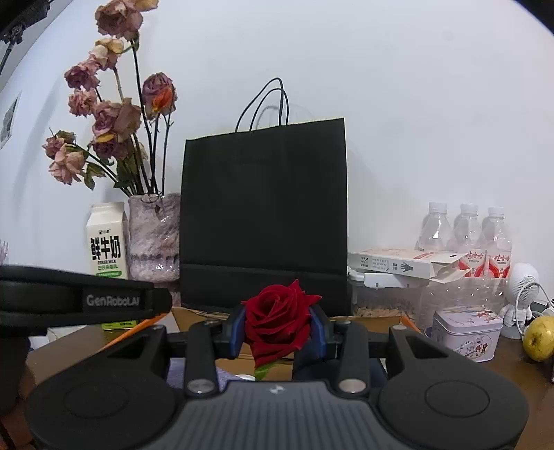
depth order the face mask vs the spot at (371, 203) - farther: face mask not visible
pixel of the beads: can't see any beads
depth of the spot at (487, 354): 25.5 centimetres
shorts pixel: not in the image
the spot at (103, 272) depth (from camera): 37.6 centimetres
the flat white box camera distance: 28.9 centimetres
